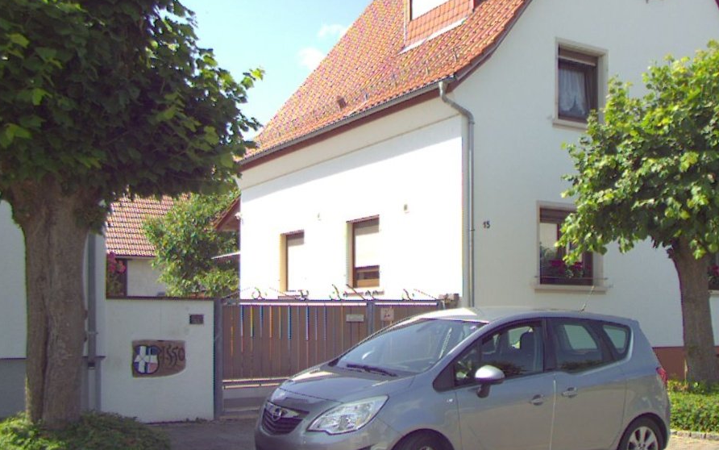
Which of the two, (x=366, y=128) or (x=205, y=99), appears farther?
(x=366, y=128)

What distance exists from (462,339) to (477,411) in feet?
1.94

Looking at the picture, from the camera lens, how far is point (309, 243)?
57.1ft

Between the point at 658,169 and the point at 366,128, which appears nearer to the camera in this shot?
the point at 658,169

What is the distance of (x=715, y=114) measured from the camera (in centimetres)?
1008

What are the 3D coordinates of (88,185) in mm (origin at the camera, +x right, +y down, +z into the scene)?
(-2232, -313, 6461)

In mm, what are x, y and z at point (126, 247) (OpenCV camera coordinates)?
(-11435, 1081, 38238)

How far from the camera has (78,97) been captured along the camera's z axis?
20.0ft

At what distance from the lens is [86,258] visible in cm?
971

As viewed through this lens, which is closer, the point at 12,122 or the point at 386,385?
the point at 12,122

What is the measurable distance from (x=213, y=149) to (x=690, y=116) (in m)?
6.77

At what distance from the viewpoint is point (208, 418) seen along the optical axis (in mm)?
10266

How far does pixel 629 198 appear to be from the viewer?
10645 mm

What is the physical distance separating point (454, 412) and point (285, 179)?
1253 cm

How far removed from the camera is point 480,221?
44.6 ft

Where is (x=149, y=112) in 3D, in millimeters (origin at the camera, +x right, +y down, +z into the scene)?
(-1653, -844, 6234)

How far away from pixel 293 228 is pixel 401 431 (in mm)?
12486

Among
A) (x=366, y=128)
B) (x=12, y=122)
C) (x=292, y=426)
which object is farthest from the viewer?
(x=366, y=128)

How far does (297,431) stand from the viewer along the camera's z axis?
237 inches

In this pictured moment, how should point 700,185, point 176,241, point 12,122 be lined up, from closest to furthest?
point 12,122 → point 700,185 → point 176,241

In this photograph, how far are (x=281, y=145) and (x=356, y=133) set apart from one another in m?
3.01

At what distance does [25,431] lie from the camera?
6030 millimetres

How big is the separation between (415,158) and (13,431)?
9534mm
